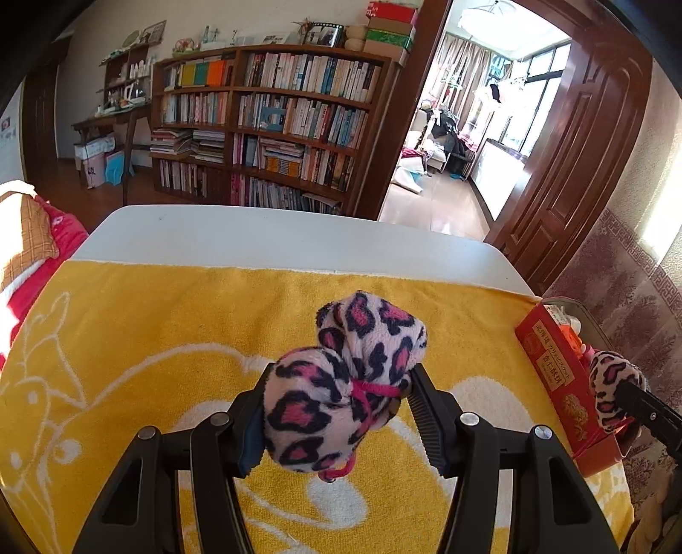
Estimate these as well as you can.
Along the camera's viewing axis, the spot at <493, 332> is 29.4 cm out.
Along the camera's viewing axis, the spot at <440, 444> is 7.0 cm out.
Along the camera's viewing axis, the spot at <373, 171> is 134.2 cm out.
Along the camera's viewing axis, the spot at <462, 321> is 29.5 cm out.
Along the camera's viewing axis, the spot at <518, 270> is 106.3 cm out.
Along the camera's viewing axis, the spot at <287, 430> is 7.7 cm out.
